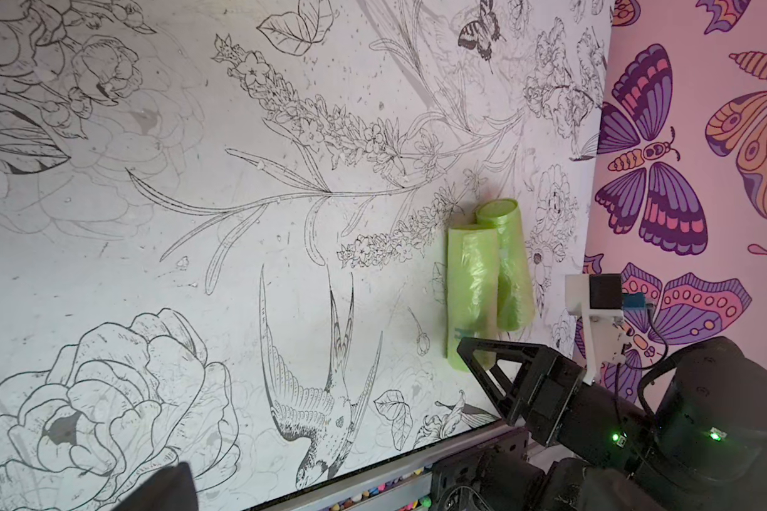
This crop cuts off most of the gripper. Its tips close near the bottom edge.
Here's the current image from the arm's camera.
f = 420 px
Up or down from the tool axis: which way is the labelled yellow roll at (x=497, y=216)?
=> down
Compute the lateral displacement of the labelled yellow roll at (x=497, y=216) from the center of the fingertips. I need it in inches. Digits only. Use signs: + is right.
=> 4.2
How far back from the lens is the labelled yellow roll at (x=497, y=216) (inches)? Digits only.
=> 17.0
